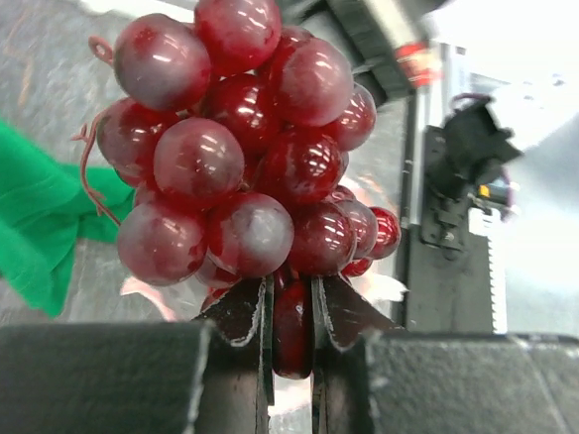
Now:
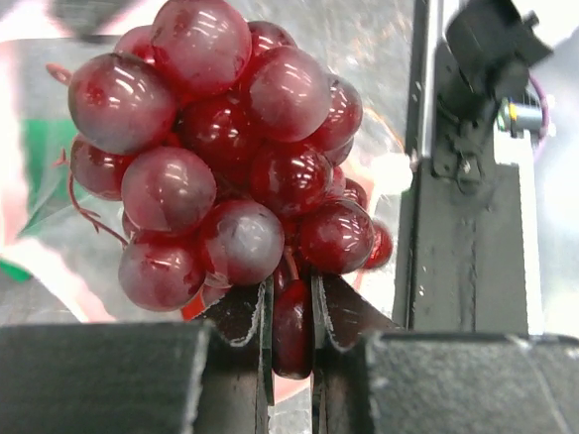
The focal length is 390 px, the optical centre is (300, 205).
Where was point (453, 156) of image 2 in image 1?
[438, 226]
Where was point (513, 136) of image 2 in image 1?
[486, 213]
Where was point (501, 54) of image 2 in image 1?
[484, 154]
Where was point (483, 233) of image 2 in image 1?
[461, 294]
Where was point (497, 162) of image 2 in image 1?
[471, 232]
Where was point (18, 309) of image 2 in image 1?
hidden
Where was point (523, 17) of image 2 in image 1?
[503, 131]
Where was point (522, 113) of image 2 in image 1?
[492, 191]
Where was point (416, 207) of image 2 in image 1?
[407, 268]
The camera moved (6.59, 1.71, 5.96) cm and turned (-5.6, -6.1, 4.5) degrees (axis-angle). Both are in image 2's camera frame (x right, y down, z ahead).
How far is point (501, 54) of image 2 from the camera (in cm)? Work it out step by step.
Same point in image 1: (484, 154)
Lens distortion: small
Corrected for the turn = (484, 154) rotated by (5.6, 6.1, -4.5) degrees = (536, 93)
Disparity in y = 93 - 54 = 39 px
Pixels from centre = 93 - 205 = -112 px
Depth = (focal length * move down - pixels from centre * move ahead) / disparity = (390 * 1.71 - (-112) * 5.96) / 39 = (666.9 - (-667.52)) / 39 = 1334.42 / 39 = 34.2 cm
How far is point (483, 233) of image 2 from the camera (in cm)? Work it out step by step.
Same point in image 1: (461, 294)
Lens distortion: small
Corrected for the turn = (461, 294) rotated by (5.6, 6.1, -4.5) degrees = (514, 243)
Disparity in x = 514 - 483 = 31 px
Pixels from centre = 514 - 300 = 214 px
Depth = (focal length * move right - pixels from centre * move ahead) / disparity = (390 * 6.59 - 214 * 5.96) / 31 = (2570.1 - 1275.44) / 31 = 1294.66 / 31 = 41.8 cm
